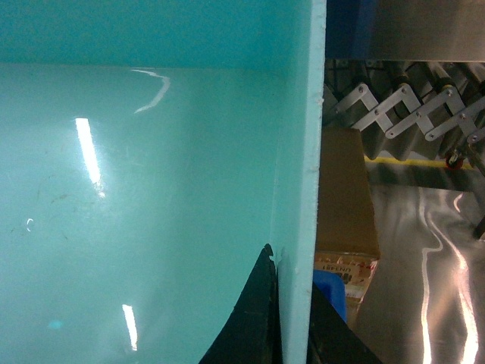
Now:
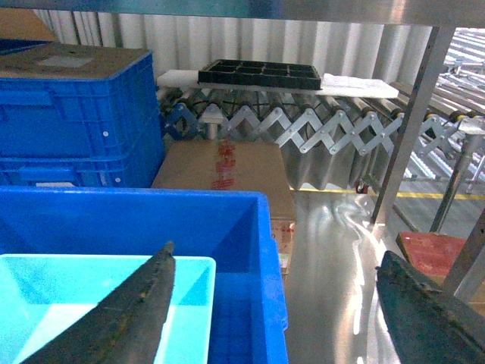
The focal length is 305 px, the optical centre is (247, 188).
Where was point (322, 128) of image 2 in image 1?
[420, 109]
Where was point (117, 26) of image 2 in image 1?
out of view
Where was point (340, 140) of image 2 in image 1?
[443, 124]
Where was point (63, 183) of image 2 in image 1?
hidden
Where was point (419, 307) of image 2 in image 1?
on the gripper
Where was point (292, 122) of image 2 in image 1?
[379, 101]
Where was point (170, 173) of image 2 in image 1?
hidden
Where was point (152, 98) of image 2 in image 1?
hidden
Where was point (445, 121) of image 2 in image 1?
out of view
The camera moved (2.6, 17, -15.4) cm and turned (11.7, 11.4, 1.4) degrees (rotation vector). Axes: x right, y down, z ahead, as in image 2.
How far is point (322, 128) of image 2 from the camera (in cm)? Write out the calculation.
Same point in image 1: (420, 109)
Lens distortion: small
Without the rotation = (420, 109) rotated by (-11.7, -11.4, -1.4) degrees = (342, 174)
Parallax in y = 174 − 128 = 46 px
Pixels from centre = 174 − 188 = -14 px
Depth = (focal length × move down − pixels from centre × move ahead) / parallax = (305 × 17 − (-14) × (-15.4)) / 46 = (5185 − 215.6) / 46 = 4969.4 / 46 = 108.0 cm
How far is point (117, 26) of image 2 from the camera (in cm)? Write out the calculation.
Same point in image 1: out of view, so can't triangulate
Depth by eye ≈ 150.0 cm
